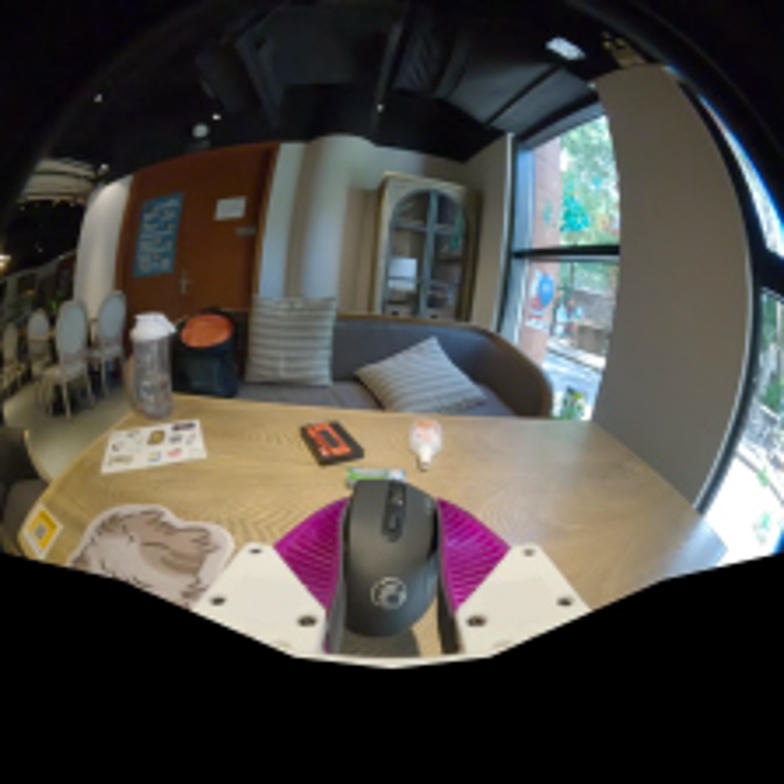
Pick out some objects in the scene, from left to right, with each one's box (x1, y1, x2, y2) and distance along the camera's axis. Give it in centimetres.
- white sticker sheet: [102, 420, 206, 472]; 45.1 cm
- clear plastic bottle: [130, 312, 175, 420]; 45.1 cm
- black backpack: [172, 308, 238, 399]; 114.0 cm
- gray sofa: [238, 315, 553, 416]; 138.9 cm
- striped pillow: [245, 298, 336, 385]; 137.8 cm
- orange black cassette tape: [301, 420, 364, 466]; 51.8 cm
- striped pillow: [357, 336, 486, 413]; 134.6 cm
- wooden glass cabinet: [371, 175, 476, 322]; 232.6 cm

